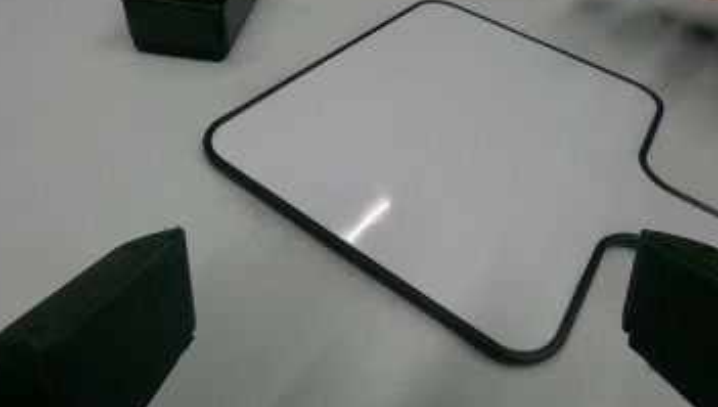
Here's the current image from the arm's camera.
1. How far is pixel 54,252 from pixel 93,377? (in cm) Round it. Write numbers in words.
Eleven centimetres
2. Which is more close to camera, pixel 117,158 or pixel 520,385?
Pixel 520,385
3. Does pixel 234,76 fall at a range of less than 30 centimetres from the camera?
Yes
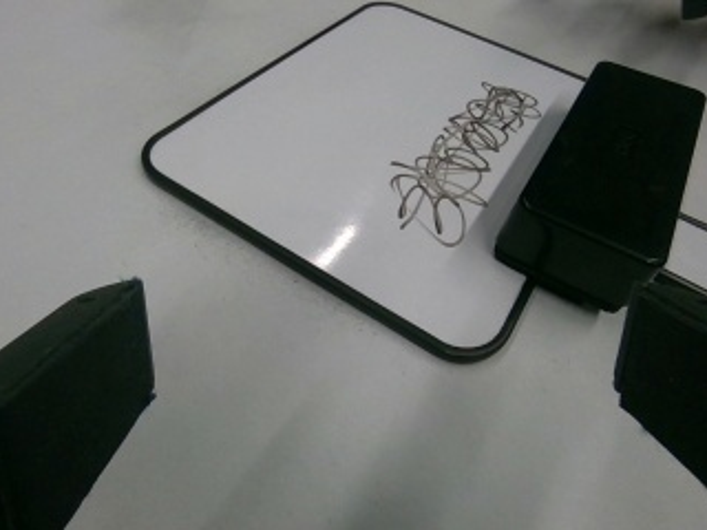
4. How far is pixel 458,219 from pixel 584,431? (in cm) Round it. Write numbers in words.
Nine centimetres
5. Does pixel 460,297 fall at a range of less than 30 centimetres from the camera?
Yes
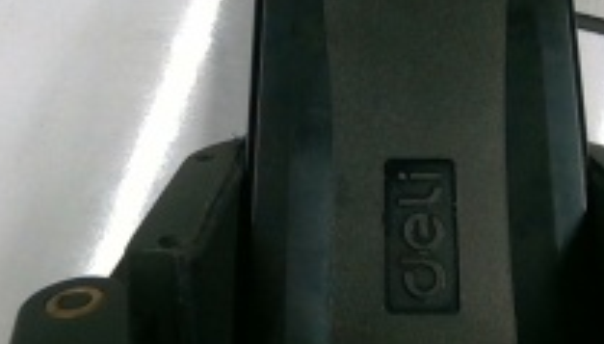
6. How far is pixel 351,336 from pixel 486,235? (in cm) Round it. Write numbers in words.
Two centimetres
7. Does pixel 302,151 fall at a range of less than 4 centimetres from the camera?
No
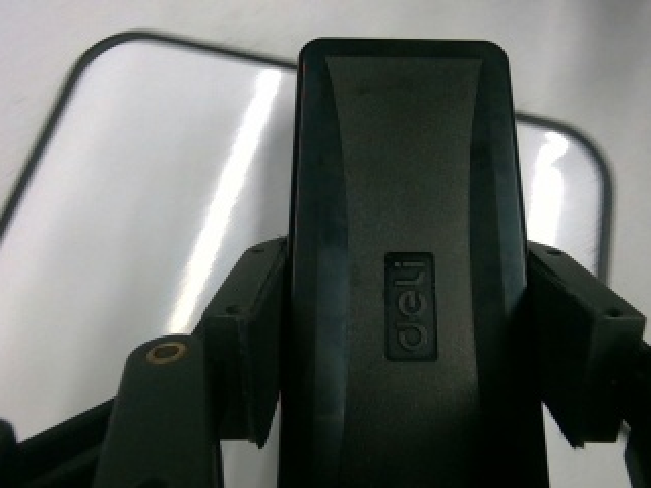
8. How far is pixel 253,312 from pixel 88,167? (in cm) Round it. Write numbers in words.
Nine centimetres
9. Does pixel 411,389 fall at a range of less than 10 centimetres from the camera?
Yes
